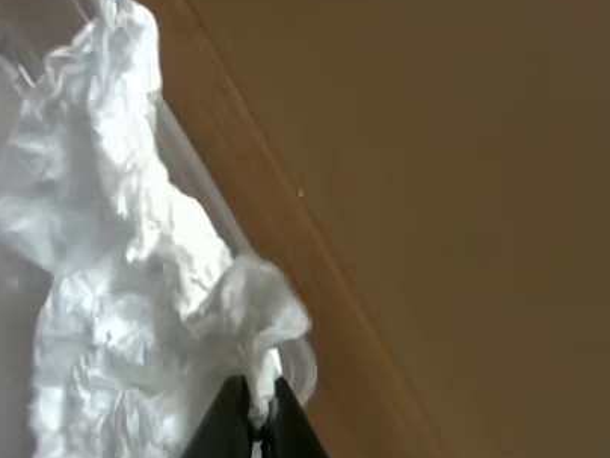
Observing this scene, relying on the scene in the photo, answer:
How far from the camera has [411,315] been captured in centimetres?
47.5

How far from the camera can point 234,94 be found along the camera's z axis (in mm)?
453

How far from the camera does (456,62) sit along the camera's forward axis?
1.128ft

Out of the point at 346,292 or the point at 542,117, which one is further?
the point at 346,292

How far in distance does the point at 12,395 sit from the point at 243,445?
266mm

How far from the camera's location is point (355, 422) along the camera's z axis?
1.509 feet

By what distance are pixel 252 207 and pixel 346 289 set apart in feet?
0.43

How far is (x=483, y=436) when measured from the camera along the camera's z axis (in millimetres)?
500

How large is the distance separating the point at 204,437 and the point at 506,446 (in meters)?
0.50

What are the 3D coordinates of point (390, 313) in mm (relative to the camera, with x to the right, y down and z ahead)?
(82, 83, 489)

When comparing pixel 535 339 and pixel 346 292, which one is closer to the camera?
pixel 535 339

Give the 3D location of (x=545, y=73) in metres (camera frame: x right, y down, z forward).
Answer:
(0.149, -0.097, 0.318)

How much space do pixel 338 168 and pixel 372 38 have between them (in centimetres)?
11.5

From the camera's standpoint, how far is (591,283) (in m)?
0.37

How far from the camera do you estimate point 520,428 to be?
18.49 inches

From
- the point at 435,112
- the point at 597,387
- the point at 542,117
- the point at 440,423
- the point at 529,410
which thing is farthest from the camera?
the point at 440,423

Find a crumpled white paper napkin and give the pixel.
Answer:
(124, 303)

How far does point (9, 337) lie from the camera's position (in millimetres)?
277
